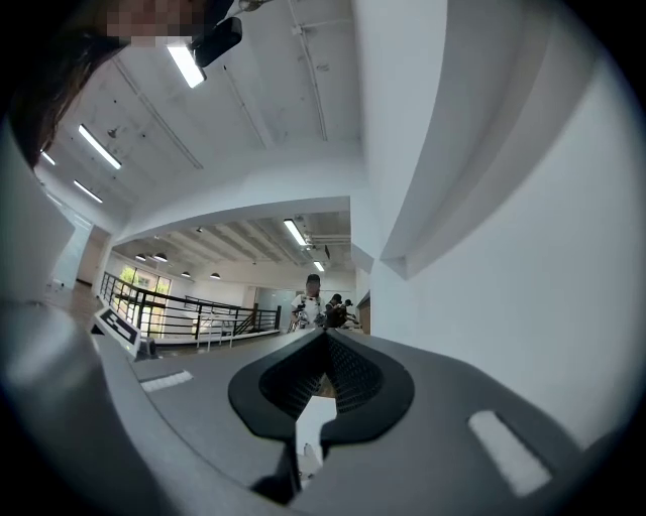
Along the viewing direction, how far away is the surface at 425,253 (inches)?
Approximately 22.4 inches.
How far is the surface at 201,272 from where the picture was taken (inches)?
Approximately 205.6 inches.
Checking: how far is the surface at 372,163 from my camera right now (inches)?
Approximately 36.6 inches.
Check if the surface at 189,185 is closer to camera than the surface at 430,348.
No.
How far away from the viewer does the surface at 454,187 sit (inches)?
Approximately 13.2 inches.
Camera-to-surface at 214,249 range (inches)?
Approximately 178.4 inches.
